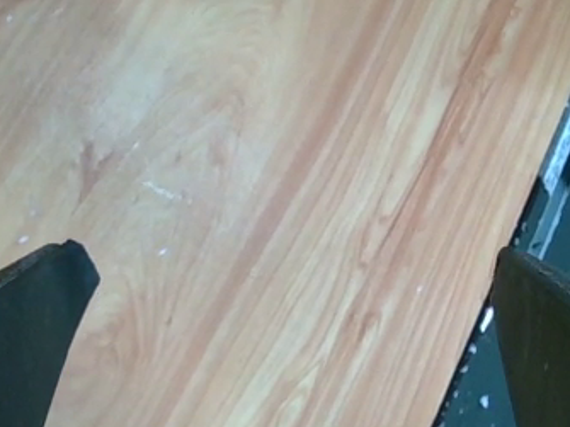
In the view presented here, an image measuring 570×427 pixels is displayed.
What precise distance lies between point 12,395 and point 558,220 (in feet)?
1.110

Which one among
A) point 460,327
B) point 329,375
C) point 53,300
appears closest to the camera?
point 53,300

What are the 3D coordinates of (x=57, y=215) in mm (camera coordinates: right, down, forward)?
(-87, 0, 280)

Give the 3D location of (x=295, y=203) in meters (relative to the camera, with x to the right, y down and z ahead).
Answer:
(0.004, -0.005, 0.326)

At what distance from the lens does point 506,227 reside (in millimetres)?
382

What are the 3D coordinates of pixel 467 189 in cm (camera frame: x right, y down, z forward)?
(9.2, -1.2, 37.0)

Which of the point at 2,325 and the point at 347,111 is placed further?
the point at 347,111

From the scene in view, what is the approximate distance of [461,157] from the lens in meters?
0.368

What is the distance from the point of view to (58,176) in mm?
279

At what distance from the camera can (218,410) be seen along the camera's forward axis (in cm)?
31.0

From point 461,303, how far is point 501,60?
5.03 inches

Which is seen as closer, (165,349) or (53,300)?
(53,300)

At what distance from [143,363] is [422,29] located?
204 millimetres

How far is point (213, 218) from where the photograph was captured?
0.309 metres

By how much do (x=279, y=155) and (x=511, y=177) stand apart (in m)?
0.135

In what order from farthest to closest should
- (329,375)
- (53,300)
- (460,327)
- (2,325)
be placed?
(460,327), (329,375), (53,300), (2,325)

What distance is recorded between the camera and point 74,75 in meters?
0.282

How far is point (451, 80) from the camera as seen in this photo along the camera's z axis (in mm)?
366

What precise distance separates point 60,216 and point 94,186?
1.7cm

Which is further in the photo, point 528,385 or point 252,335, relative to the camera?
point 252,335

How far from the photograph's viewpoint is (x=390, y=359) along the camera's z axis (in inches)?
13.74

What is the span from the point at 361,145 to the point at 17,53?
0.507 ft

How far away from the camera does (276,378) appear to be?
32.2 cm
